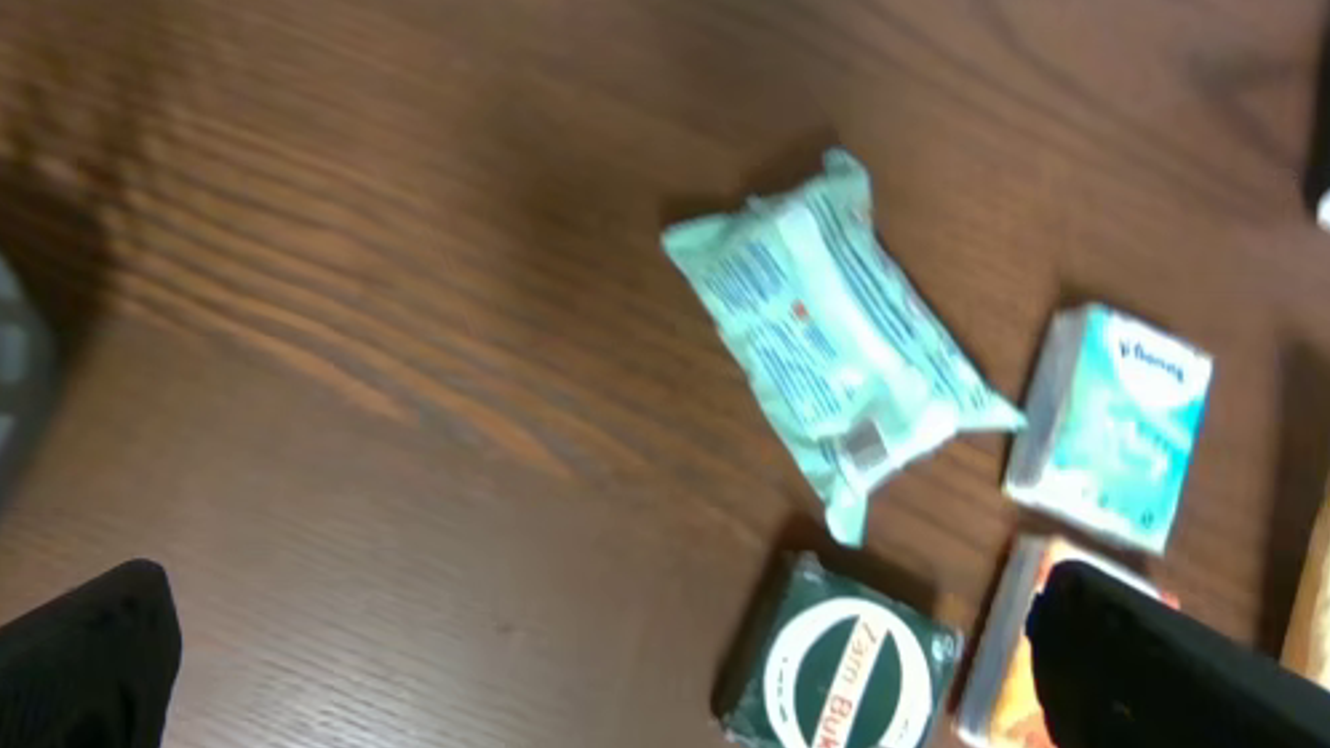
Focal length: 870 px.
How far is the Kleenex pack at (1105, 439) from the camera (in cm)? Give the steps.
Actual size ~ 7.6 cm
Opposite edges: (1079, 523), (1142, 325)
Apparent size = sqrt((1142 - 1079)**2 + (523 - 325)**2) = 208 px
Distance from the camera = focal length * actual size / apparent size = 870 * 7.6 / 208 = 31.8 cm
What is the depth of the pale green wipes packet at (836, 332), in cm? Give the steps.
Actual size ~ 10.5 cm
Opposite edges: (751, 198), (916, 457)
Apparent size = sqrt((916 - 751)**2 + (457 - 198)**2) = 307 px
Distance from the camera = focal length * actual size / apparent size = 870 * 10.5 / 307 = 29.8 cm
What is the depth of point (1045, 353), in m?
0.329
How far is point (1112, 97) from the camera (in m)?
0.363
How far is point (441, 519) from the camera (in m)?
0.304
